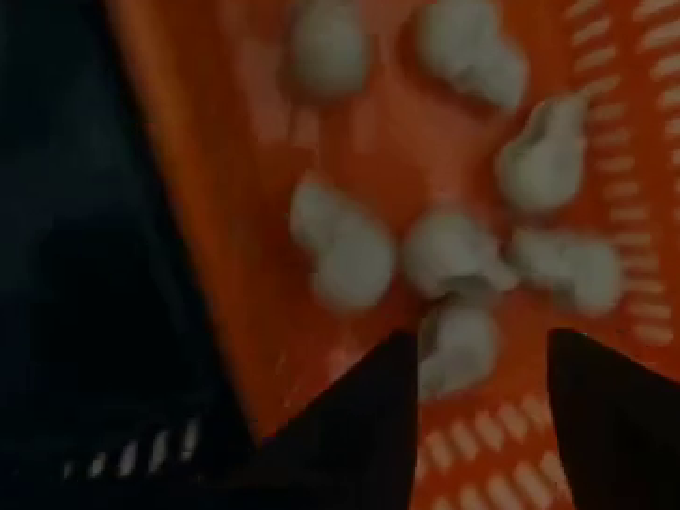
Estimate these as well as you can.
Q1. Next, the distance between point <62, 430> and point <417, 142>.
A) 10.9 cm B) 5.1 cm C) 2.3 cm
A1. A) 10.9 cm

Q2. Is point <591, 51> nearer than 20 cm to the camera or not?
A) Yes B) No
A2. A) Yes

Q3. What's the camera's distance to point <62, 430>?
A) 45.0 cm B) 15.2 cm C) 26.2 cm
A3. B) 15.2 cm

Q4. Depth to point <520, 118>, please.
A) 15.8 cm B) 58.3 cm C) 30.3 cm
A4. A) 15.8 cm

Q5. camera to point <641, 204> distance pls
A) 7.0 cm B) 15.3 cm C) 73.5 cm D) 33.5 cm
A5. B) 15.3 cm

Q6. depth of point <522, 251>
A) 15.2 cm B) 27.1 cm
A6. A) 15.2 cm

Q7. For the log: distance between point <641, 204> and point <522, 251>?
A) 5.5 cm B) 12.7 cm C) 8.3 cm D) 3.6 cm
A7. D) 3.6 cm

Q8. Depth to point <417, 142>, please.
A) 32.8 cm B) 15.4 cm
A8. B) 15.4 cm

